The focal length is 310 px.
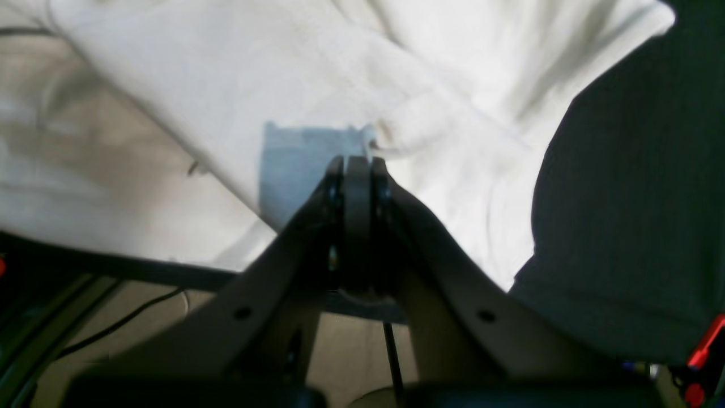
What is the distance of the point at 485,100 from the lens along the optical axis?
15.4cm

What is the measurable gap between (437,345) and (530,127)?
14.2 cm

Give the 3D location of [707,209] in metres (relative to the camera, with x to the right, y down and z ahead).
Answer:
(0.227, 0.004, 0.201)

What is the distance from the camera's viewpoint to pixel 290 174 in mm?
150

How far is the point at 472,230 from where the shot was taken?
0.187 meters

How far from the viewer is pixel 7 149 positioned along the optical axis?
154 mm

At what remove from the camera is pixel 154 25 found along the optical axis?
0.130 m

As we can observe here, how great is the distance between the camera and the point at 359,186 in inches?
3.66

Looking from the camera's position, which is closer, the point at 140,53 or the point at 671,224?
the point at 140,53

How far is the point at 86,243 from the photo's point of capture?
0.176 meters

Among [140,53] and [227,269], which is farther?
[227,269]

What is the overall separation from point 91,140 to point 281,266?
0.153m

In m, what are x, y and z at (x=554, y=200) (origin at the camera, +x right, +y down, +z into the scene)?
(0.117, -0.002, 0.189)

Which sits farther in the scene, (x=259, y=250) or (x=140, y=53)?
(x=259, y=250)

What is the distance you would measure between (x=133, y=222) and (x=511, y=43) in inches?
8.57

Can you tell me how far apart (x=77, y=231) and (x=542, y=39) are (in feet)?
0.856

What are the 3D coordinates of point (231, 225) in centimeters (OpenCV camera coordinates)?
(-7.6, 1.2, 17.8)

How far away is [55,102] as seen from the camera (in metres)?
0.145

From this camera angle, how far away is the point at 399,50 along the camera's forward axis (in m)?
0.142

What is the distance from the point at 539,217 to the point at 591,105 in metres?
0.068

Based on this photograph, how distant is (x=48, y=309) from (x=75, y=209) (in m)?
0.150
